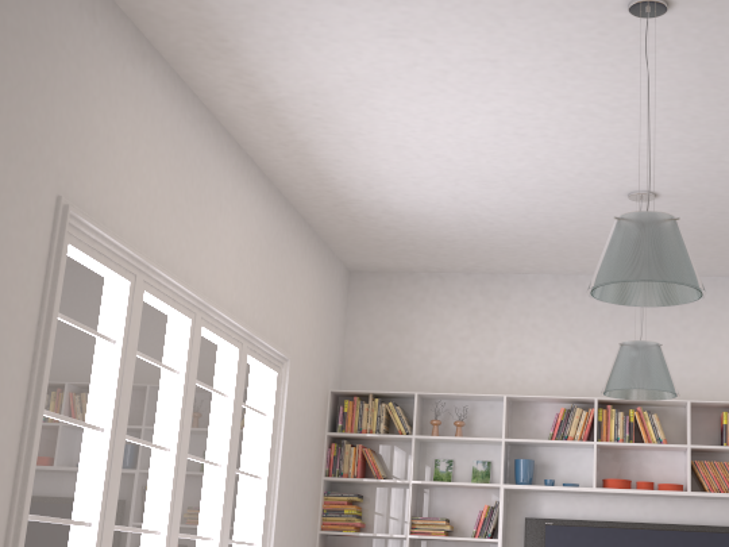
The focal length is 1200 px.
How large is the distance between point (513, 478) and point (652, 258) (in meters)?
4.78

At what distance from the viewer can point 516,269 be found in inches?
366

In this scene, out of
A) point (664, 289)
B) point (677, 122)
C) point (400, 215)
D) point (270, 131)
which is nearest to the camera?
point (664, 289)

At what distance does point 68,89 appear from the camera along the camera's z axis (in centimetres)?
491

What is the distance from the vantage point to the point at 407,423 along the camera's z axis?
9.02 m

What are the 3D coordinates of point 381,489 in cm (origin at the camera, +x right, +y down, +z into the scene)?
(13, 163, 914)

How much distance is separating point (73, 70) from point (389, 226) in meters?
3.73

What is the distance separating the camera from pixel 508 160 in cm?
688

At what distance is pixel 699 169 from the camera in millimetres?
6789

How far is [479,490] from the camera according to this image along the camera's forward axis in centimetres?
899

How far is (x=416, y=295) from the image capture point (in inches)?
376

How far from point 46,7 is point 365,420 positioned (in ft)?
16.4

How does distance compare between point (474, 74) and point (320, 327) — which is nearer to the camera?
point (474, 74)

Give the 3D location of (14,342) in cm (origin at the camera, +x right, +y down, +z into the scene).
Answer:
(-129, 25, 455)

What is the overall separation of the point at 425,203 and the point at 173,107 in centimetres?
229

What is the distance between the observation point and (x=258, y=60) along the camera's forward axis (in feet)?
19.0

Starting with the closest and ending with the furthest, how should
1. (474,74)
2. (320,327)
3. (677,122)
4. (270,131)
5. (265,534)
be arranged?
(474,74)
(677,122)
(270,131)
(265,534)
(320,327)

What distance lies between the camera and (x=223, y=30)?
217 inches

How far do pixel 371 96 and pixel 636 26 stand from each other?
5.05ft

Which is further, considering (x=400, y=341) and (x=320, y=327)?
(x=400, y=341)

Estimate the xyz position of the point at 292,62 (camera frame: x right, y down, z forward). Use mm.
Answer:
(-347, -1017, 5792)

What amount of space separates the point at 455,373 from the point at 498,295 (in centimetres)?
71

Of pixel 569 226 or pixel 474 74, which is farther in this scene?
pixel 569 226
